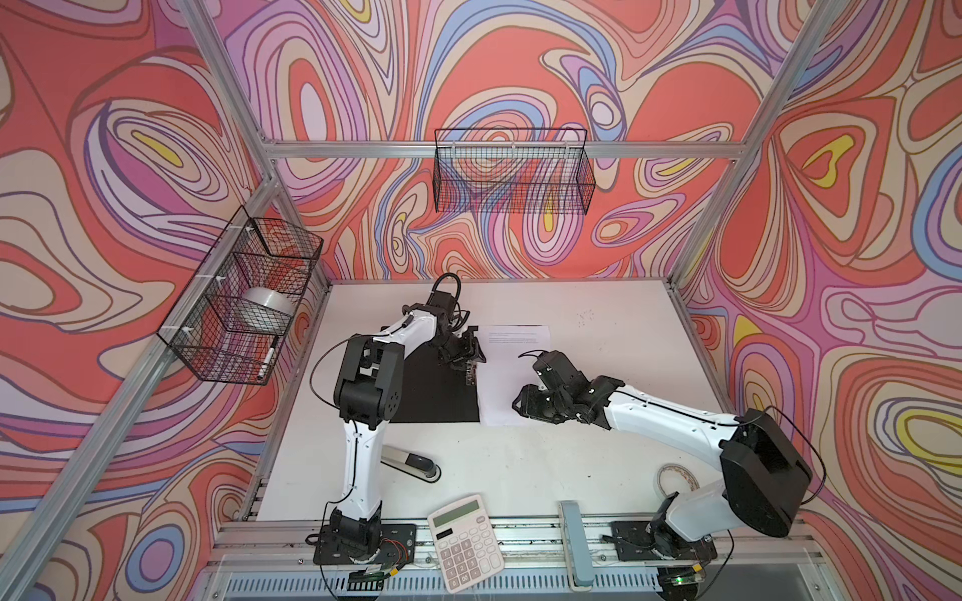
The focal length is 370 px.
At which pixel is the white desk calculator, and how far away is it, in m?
(462, 537), 0.737 m
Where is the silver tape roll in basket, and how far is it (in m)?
(269, 298), 0.758 m
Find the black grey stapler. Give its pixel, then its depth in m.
(421, 467), 0.797 m
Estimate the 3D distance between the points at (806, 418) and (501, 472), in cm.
65.1
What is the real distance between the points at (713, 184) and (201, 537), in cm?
146.1
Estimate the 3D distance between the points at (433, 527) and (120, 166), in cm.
82.1
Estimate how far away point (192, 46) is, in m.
0.729
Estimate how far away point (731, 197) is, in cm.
101.3
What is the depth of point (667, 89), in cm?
84.5
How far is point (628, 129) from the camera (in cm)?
91.9
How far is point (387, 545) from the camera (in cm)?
73.7
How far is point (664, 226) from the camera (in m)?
1.135
